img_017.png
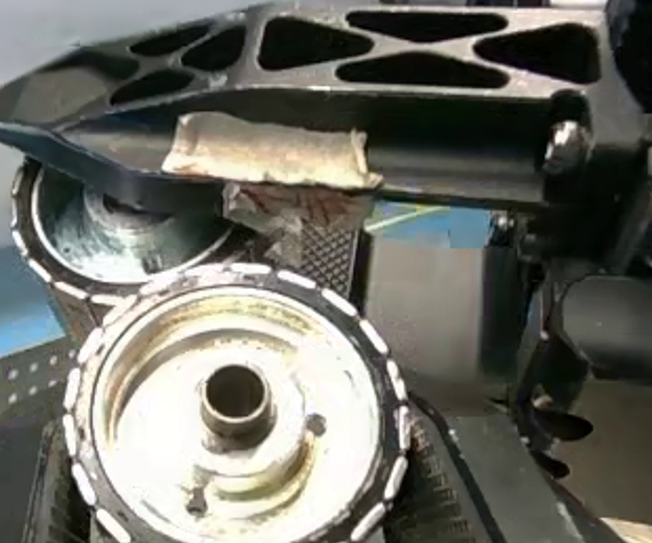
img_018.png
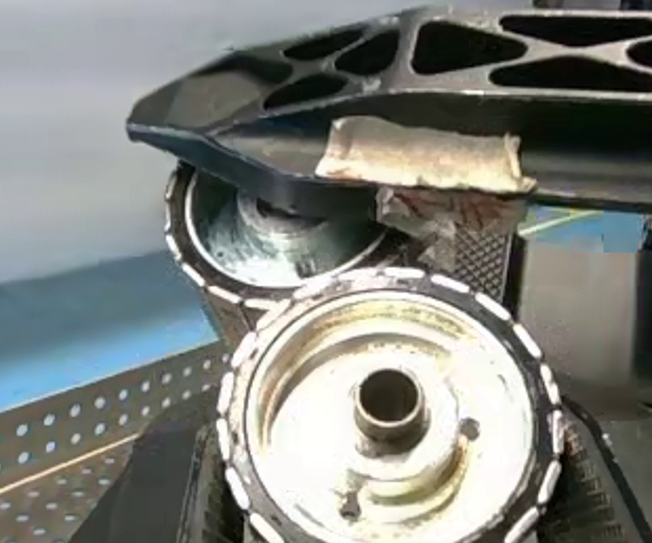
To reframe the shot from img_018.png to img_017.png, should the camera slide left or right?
right
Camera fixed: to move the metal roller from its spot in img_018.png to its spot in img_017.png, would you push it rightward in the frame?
no
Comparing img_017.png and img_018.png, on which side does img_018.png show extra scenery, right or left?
left
